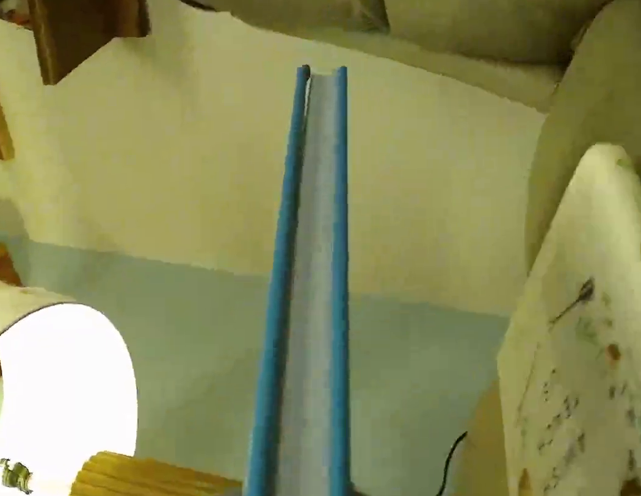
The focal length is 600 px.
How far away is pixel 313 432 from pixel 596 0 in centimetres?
41.2

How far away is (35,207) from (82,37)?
0.659m

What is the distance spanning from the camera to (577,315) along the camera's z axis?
0.209 meters

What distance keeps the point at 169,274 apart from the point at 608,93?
1.352 meters

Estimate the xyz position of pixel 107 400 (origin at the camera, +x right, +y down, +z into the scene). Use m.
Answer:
(-0.318, 0.221, 0.849)

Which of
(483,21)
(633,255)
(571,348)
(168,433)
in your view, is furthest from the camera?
(168,433)

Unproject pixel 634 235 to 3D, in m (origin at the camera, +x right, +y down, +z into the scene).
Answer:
(0.099, -0.006, 0.187)

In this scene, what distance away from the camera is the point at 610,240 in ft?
0.637

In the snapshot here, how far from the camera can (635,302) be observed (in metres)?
0.172

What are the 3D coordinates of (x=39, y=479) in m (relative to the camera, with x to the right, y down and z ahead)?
(-0.344, 0.275, 0.664)

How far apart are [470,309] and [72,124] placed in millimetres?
1032

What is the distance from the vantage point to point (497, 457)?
477mm

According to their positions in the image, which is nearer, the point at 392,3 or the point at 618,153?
the point at 618,153

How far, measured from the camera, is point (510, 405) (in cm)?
27.4

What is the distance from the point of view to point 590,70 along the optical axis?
363 millimetres

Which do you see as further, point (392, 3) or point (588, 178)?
point (392, 3)

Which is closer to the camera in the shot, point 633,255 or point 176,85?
point 633,255

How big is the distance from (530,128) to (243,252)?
2.381 ft

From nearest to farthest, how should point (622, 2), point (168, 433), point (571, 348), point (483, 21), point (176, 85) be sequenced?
point (571, 348)
point (622, 2)
point (483, 21)
point (168, 433)
point (176, 85)

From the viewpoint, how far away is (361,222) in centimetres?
134.7

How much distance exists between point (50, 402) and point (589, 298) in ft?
2.856

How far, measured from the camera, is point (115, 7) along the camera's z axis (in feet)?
3.748

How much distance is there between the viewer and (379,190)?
128.0 cm
